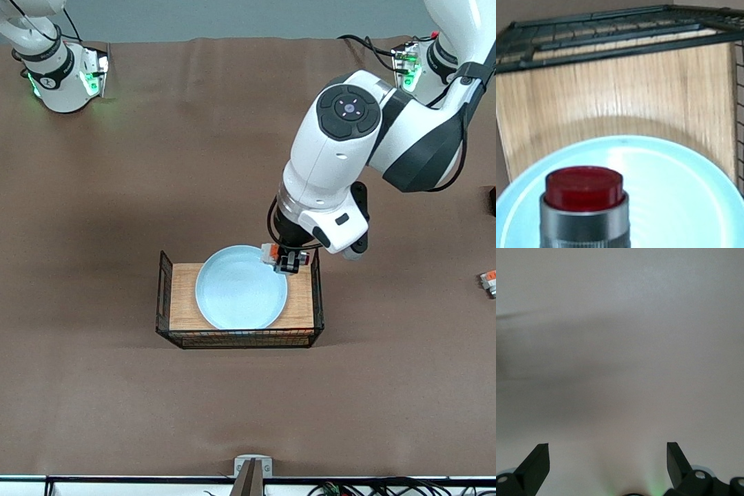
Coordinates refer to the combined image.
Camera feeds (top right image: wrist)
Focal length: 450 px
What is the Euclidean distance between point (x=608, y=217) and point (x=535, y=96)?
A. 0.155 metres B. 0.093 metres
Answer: A.
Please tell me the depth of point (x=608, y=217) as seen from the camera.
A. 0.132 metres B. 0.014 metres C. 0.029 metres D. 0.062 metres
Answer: A.
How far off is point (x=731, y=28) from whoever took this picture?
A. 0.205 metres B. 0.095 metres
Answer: A.
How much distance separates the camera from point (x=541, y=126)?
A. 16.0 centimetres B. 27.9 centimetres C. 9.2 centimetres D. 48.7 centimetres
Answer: B.
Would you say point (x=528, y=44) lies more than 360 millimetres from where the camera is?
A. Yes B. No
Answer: B.
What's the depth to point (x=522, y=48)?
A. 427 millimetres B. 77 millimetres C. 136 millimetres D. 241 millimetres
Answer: D.
